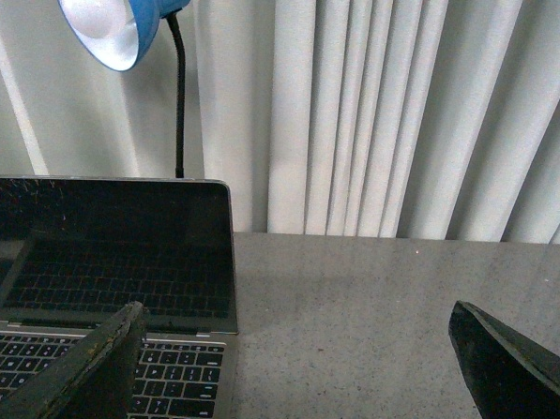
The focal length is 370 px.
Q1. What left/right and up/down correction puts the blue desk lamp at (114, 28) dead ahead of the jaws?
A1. 15 cm to the left; 6 cm up

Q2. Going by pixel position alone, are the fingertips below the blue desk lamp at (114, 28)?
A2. yes

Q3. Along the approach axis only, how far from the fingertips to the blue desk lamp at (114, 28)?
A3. 33 cm

